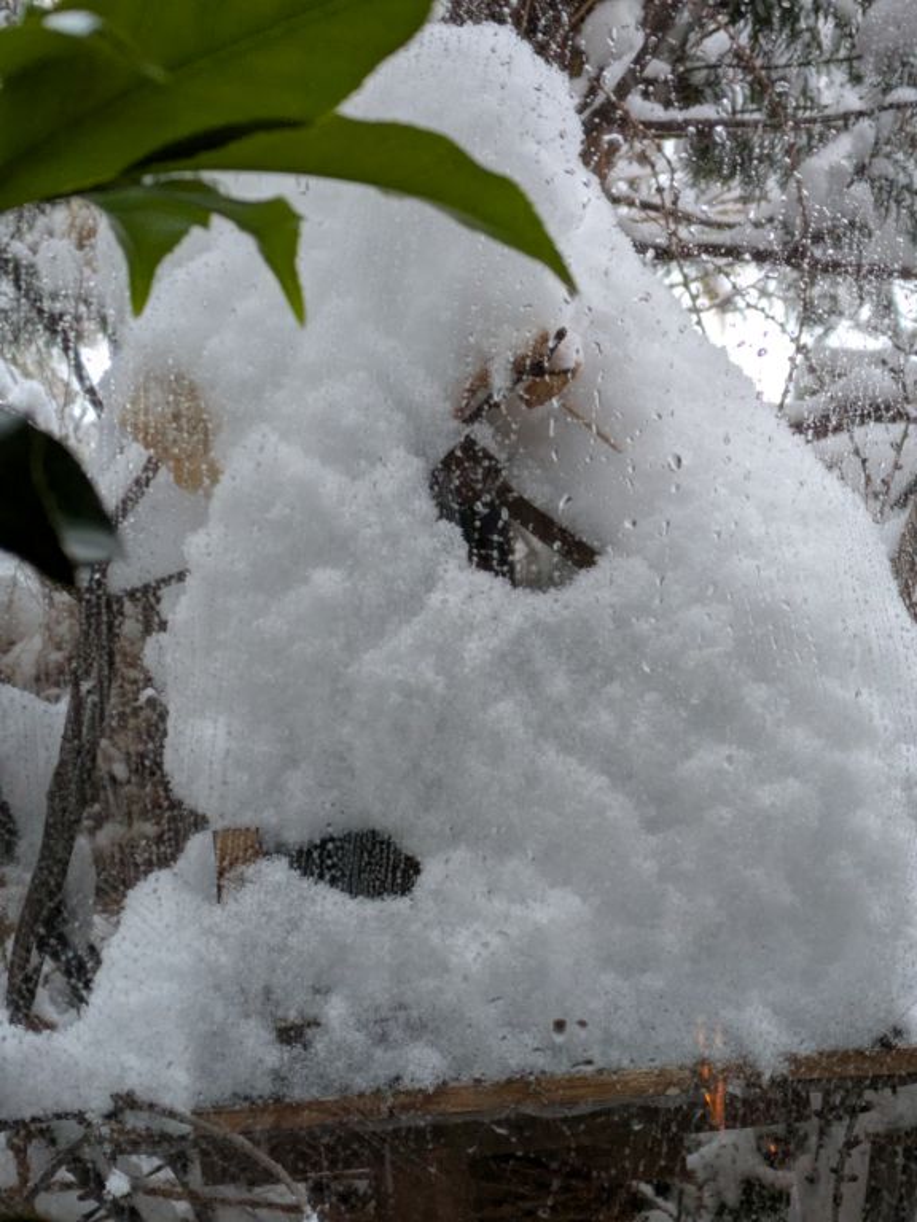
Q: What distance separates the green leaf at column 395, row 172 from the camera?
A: The depth is 53.7 cm.
